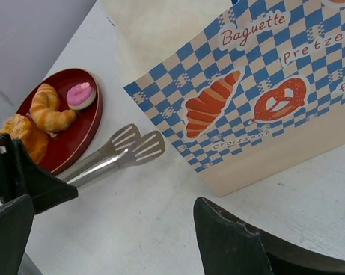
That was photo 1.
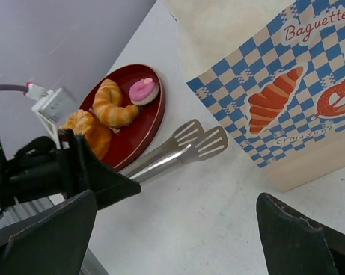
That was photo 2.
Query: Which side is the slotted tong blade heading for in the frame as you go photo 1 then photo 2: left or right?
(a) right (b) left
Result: (a)
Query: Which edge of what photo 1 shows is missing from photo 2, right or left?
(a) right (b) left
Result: (a)
